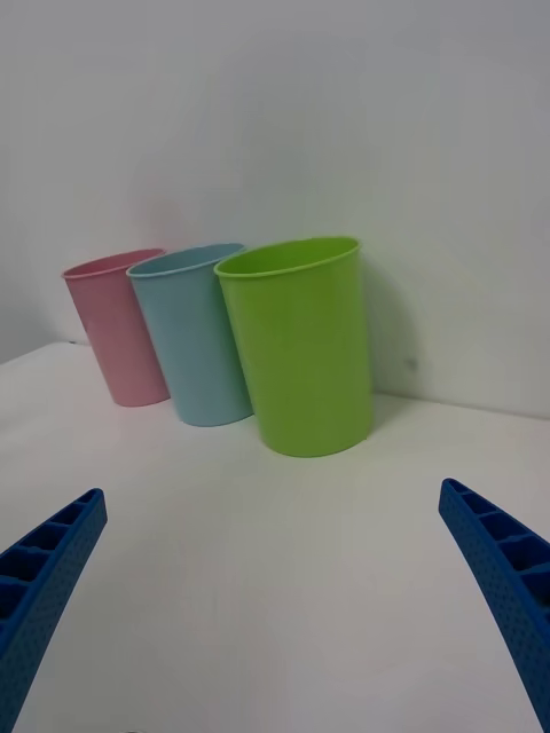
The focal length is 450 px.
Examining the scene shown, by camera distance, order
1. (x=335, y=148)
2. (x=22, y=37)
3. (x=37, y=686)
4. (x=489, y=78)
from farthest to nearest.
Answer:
(x=22, y=37)
(x=335, y=148)
(x=489, y=78)
(x=37, y=686)

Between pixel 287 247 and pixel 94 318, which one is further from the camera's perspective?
pixel 94 318

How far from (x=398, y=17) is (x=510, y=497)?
1.529 ft

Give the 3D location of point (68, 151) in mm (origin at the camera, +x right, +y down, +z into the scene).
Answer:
(-364, -393, 802)

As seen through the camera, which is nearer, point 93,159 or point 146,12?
point 146,12

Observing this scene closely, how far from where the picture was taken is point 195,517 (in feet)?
1.541

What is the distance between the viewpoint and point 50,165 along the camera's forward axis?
852mm

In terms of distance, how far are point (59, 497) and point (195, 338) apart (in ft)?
0.840

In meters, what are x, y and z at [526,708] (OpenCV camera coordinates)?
(0.152, 0.201, 0.264)

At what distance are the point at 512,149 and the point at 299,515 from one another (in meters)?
0.406

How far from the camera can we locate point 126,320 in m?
0.669

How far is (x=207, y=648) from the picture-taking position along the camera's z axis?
1.098 feet

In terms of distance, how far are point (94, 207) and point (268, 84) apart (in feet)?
1.463

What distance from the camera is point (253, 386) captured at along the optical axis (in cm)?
52.9

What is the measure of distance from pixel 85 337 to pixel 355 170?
2.650 feet

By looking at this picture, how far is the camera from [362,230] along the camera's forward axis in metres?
0.542

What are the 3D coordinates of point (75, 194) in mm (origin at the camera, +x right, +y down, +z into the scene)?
(-371, -335, 849)

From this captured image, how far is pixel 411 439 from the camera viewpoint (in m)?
0.524

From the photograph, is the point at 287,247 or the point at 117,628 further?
the point at 287,247

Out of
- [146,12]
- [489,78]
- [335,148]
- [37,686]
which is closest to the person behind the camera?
[37,686]

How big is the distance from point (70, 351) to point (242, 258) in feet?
2.282

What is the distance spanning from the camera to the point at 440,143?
0.452m

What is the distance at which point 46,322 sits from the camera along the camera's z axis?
46.58 inches
